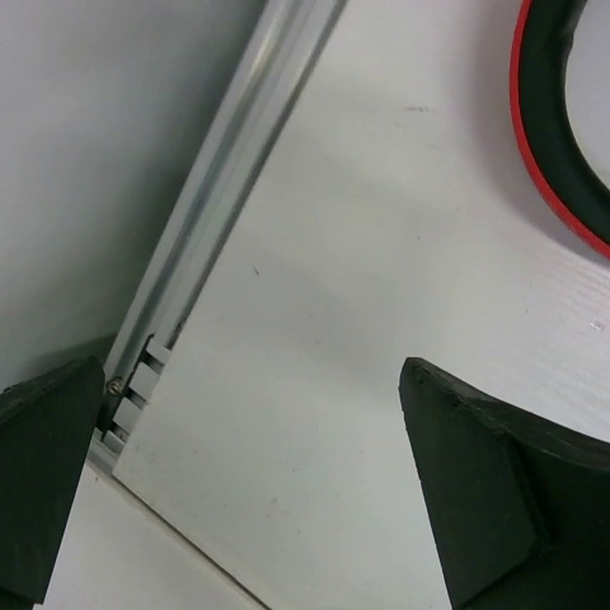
> Along the approach direction, how far must the gripper still advance to reach the headphones (centimetres)?
around 5.9 cm
> Does the headphones lie on the left-hand or right-hand side of the gripper?
right
